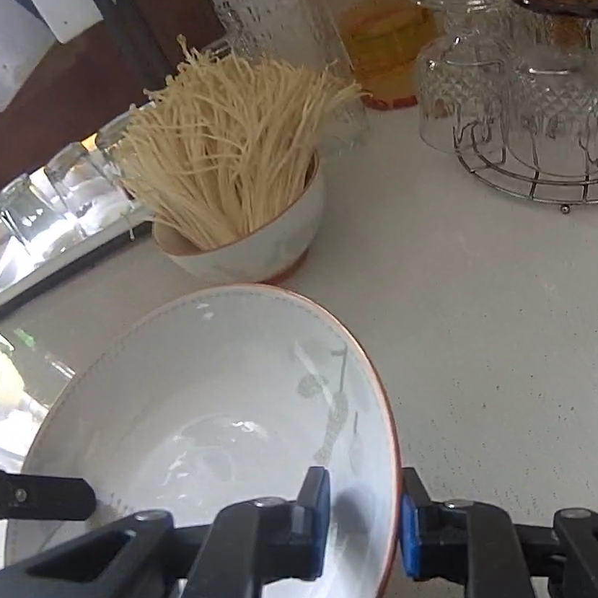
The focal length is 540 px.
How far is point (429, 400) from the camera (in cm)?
26.9
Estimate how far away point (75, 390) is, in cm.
20.2
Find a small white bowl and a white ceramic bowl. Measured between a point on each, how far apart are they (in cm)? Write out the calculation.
Small white bowl: pixel (274, 249), depth ≈ 30.6 cm
White ceramic bowl: pixel (238, 389), depth ≈ 19.4 cm
Offset across the image ≈ 7.3 cm
Depth offset = 30.6 - 19.4 = 11.2 cm
Straight-line distance = √(offset across the image² + depth offset²) = √(7.3² + 11.2²) = 13.4 cm
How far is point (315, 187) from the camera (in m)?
0.307
